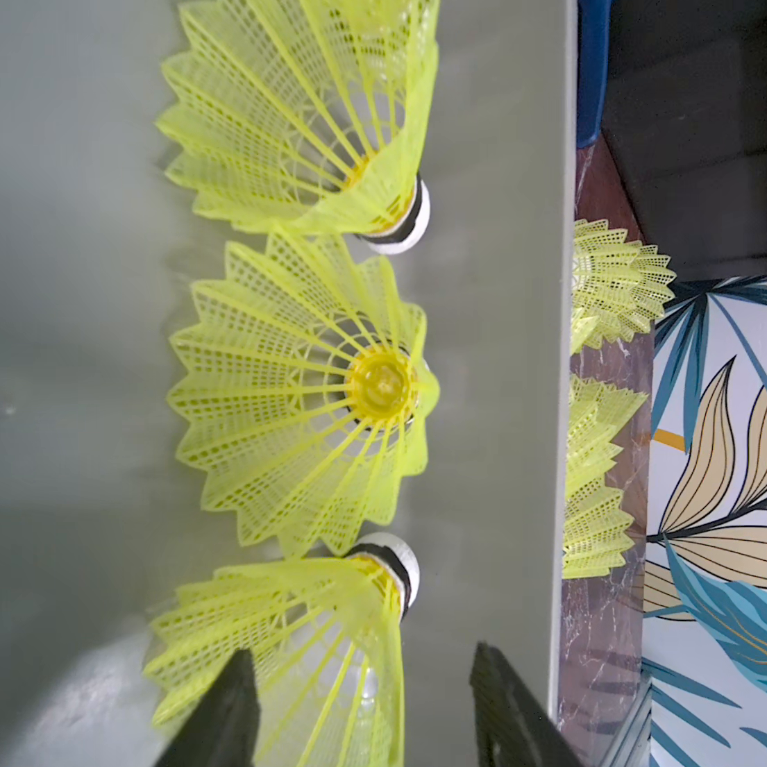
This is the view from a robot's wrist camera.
- If this photo were flipped top to bottom, would the neon yellow shuttlecock seen at x=257, y=351 appear to the right or left of the neon yellow-green shuttlecock seen at x=600, y=536?
(a) right
(b) left
- b
- First claim: the neon yellow shuttlecock seen at x=257, y=351 is closer to the camera than the neon yellow-green shuttlecock seen at x=600, y=536. Second claim: the neon yellow-green shuttlecock seen at x=600, y=536 is closer to the camera than the neon yellow shuttlecock seen at x=257, y=351. Which should be accepted, the second claim or the first claim?
(a) the second claim
(b) the first claim
- b
- Counting pixel columns from the left edge, does the neon yellow shuttlecock seen at x=257, y=351 sit in a lower-numbered column than the neon yellow-green shuttlecock seen at x=600, y=536?
(a) yes
(b) no
- a
